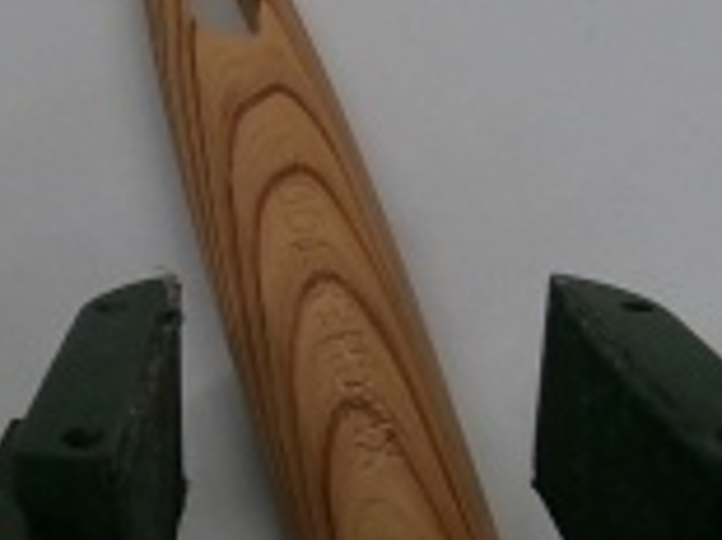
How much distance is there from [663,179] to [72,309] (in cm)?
8.3

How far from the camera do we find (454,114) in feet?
0.476

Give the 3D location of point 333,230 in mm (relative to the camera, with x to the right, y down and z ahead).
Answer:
(-4, -4, 117)

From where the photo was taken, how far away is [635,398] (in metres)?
0.081

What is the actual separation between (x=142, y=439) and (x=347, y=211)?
0.159 ft

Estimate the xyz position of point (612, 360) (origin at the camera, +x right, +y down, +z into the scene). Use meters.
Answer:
(0.020, 0.007, 0.085)

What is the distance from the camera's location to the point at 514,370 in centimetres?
13.3

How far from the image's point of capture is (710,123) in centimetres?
15.0

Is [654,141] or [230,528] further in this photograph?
[654,141]

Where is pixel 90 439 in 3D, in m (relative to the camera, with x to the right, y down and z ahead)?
(-0.020, 0.012, 0.071)

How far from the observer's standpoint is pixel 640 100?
0.490ft

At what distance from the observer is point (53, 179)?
0.134 m

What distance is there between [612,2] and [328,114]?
53 mm

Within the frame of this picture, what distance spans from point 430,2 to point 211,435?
2.80 inches

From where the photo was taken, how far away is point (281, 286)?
0.376 ft

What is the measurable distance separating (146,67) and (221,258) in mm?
37

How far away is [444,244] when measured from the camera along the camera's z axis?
138mm

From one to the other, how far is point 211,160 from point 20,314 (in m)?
0.032

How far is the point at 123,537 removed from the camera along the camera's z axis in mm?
71
